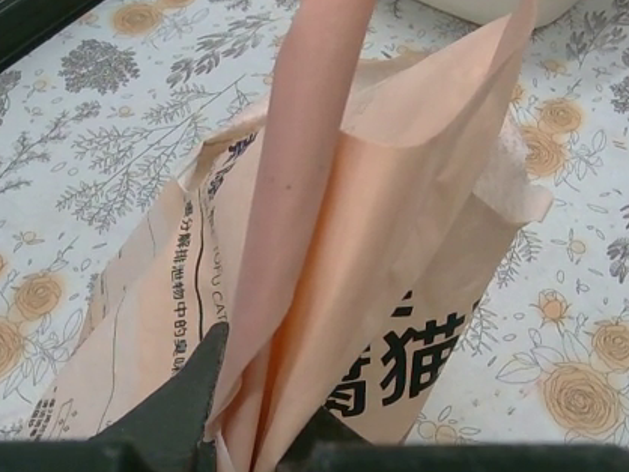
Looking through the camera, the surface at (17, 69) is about 43.0 cm away.
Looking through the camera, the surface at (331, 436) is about 8.1 cm away.
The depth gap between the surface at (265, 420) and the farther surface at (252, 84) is 35.2 cm.
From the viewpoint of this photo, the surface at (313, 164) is 7.2 cm away.
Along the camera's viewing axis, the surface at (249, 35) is 46.6 cm out.
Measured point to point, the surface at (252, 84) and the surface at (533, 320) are 24.9 cm apart.
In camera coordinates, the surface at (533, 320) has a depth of 35.0 cm.
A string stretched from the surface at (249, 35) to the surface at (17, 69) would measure 17.9 cm.
